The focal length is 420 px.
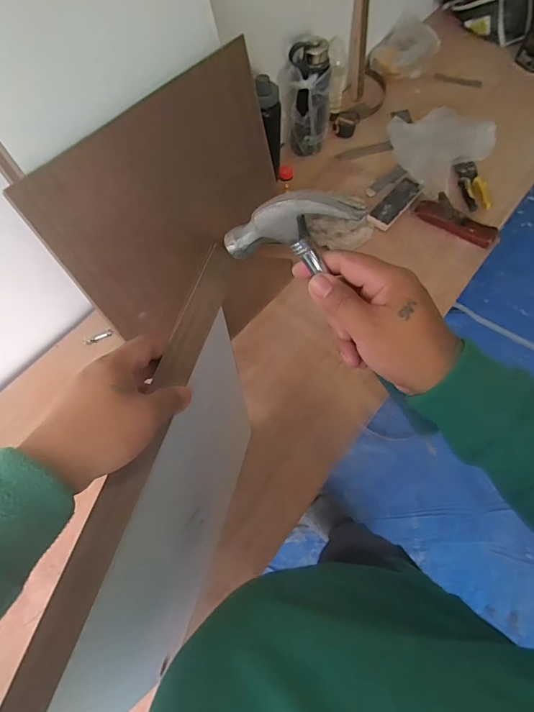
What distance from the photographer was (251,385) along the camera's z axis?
85.2 cm

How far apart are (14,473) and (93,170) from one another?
1.446 ft

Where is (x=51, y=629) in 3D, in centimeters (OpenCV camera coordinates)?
(-14.2, 18.1, 27.6)

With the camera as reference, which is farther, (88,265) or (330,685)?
(88,265)

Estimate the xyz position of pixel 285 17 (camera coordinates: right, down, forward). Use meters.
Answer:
(0.040, -0.733, 0.906)

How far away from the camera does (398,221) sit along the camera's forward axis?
101.3 centimetres

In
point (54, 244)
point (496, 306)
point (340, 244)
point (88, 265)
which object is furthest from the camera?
point (496, 306)

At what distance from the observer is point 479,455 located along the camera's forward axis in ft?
1.05

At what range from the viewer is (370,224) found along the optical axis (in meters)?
1.00

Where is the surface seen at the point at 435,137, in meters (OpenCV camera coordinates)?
(0.410, -0.535, 1.020)

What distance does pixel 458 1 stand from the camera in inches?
52.54

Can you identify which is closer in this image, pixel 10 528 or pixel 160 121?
pixel 10 528

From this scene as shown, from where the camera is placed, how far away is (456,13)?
135.2cm

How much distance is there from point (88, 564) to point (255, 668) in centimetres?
13.3

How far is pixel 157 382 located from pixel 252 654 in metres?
0.21

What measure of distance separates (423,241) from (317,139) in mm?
389

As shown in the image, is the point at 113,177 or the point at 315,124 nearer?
the point at 113,177

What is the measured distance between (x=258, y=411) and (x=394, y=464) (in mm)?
674

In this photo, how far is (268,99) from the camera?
899mm

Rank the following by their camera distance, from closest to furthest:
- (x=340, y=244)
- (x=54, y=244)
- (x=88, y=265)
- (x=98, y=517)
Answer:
(x=98, y=517) → (x=54, y=244) → (x=88, y=265) → (x=340, y=244)

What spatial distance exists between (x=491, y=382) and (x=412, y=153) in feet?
3.08

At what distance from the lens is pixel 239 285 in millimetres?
910

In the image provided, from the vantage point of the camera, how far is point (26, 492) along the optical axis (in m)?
0.24
